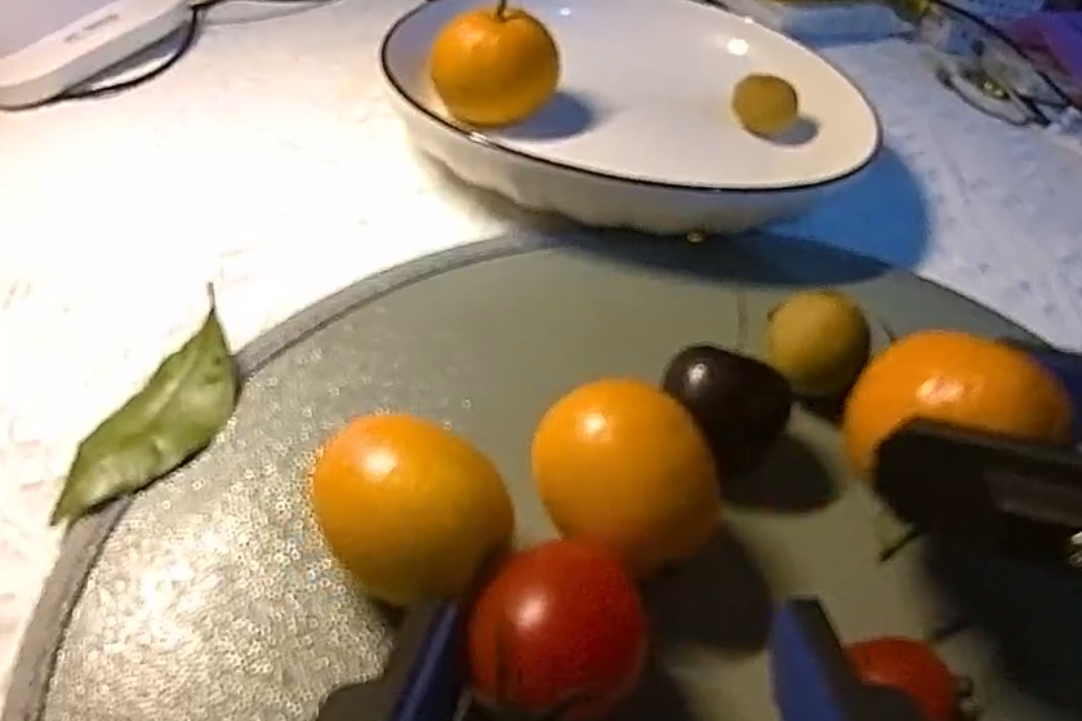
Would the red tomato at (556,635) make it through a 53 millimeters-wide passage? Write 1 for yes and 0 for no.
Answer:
1
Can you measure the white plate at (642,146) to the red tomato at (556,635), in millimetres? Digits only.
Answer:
198
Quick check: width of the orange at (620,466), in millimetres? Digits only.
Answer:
30
